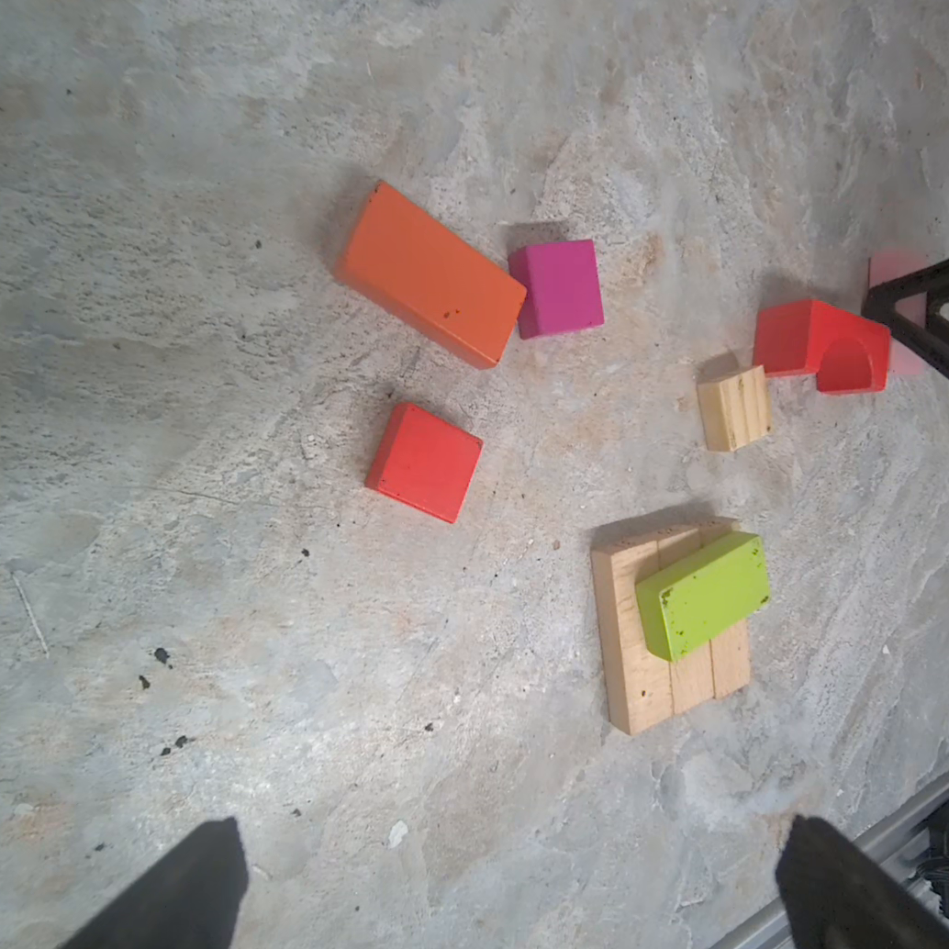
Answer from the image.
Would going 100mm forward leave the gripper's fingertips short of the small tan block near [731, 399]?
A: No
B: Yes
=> B
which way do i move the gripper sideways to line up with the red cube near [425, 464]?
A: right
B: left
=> B
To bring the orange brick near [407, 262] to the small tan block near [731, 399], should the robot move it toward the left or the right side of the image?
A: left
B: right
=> B
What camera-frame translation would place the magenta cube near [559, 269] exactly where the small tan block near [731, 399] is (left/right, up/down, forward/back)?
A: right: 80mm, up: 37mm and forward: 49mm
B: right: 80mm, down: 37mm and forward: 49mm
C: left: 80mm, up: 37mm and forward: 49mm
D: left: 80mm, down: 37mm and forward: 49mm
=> B
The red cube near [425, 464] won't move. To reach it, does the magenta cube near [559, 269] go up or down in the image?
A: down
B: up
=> A
